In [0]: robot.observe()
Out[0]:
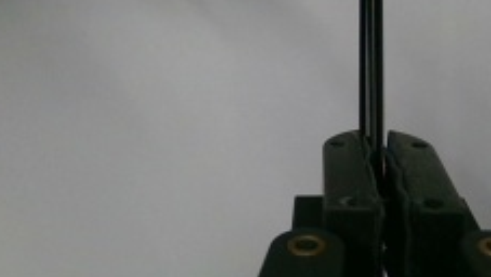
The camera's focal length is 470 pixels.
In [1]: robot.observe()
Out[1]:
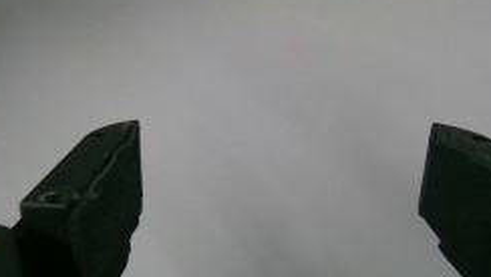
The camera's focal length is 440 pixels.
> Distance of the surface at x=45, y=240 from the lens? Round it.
Roughly 0.07 meters
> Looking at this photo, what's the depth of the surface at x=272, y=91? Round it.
Roughly 0.22 meters
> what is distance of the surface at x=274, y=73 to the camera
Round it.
Roughly 0.23 meters
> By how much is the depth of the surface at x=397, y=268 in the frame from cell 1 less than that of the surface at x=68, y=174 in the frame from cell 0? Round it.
0.05 meters
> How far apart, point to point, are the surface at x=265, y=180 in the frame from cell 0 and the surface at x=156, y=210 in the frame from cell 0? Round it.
Roughly 0.04 meters
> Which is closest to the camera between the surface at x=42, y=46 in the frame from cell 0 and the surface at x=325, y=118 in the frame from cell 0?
The surface at x=325, y=118 in the frame from cell 0
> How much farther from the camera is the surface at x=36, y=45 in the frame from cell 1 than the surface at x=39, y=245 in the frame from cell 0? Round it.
0.07 meters
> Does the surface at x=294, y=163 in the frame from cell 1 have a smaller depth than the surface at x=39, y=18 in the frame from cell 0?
Yes
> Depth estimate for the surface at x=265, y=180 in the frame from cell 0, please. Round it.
Roughly 0.18 meters
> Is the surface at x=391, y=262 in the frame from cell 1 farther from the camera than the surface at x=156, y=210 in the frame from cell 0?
No
